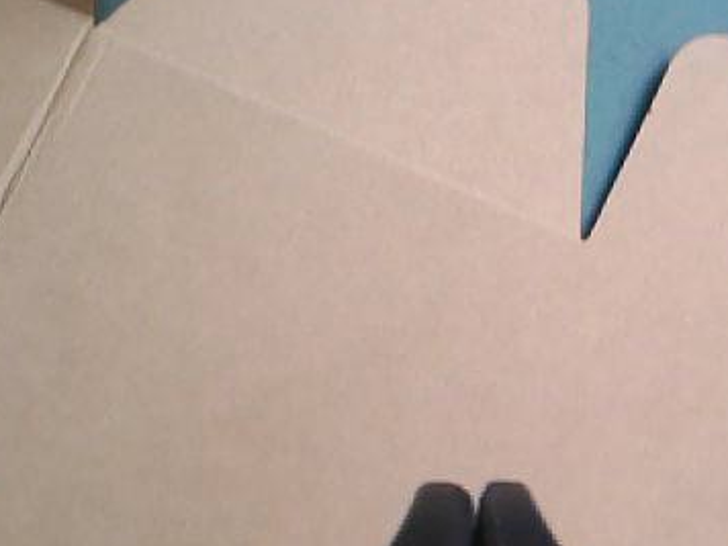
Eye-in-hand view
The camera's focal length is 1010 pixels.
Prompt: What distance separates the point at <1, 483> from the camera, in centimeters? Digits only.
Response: 32.8

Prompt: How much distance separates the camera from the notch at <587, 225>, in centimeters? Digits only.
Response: 36.3

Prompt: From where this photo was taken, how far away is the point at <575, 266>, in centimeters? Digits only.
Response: 36.1

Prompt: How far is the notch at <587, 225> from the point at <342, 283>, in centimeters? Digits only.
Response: 9.2

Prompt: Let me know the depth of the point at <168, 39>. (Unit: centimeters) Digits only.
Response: 35.6

